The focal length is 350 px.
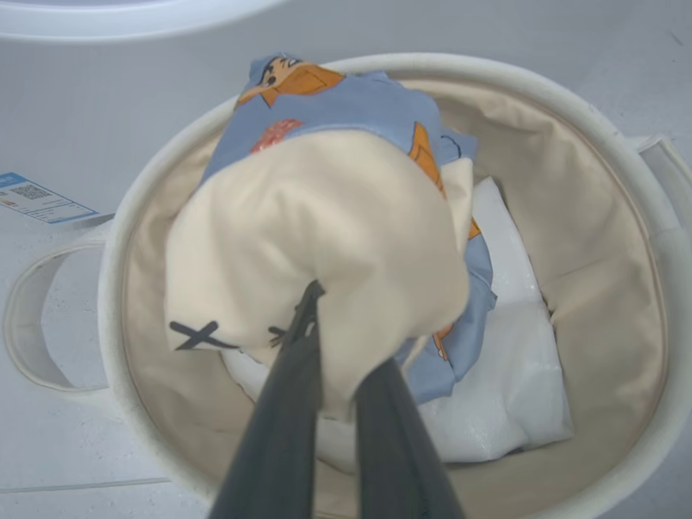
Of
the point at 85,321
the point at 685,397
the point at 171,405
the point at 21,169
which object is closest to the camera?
the point at 685,397

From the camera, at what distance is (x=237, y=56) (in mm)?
232

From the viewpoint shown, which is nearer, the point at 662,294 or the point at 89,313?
the point at 662,294

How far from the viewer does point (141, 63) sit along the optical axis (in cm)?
22.7

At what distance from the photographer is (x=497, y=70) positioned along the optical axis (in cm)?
18.7

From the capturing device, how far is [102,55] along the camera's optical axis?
217 millimetres

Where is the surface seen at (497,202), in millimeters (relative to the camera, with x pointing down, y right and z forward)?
(-44, 119, 277)

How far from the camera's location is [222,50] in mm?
227

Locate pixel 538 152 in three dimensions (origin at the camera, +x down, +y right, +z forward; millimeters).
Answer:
(-65, 118, 215)

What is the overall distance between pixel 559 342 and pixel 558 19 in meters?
0.22

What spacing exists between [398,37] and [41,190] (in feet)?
1.24

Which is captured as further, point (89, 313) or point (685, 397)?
point (89, 313)

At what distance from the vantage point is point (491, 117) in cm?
21.3

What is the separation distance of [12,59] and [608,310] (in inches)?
15.03

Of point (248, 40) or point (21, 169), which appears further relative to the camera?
point (21, 169)

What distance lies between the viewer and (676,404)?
0.14 metres

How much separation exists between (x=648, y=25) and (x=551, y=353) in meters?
0.56

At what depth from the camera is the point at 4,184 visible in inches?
13.31

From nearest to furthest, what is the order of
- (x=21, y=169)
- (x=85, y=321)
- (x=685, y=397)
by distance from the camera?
(x=685, y=397), (x=21, y=169), (x=85, y=321)

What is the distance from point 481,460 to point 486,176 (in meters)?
0.20

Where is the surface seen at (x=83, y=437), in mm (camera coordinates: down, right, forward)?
(209, -308, 411)

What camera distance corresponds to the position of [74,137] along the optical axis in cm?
28.5

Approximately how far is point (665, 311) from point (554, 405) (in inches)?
3.37
